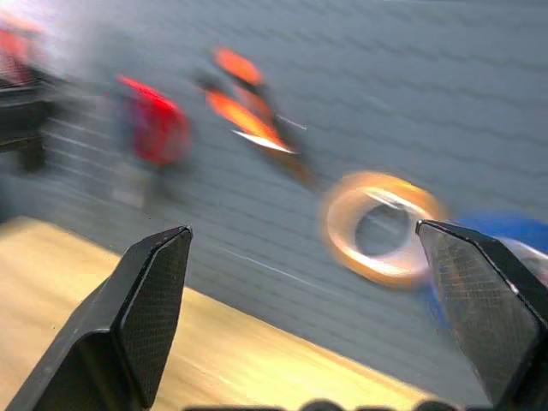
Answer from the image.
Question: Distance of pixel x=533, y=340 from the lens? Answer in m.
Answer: Approx. 0.063 m

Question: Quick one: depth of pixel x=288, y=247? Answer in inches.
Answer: Approx. 16.9 in

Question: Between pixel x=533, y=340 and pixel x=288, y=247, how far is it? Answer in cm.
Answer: Approx. 36.9 cm

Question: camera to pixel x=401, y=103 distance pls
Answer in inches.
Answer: Approx. 12.7 in

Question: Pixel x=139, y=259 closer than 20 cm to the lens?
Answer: Yes

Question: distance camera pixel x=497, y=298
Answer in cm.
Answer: Approx. 7.0 cm

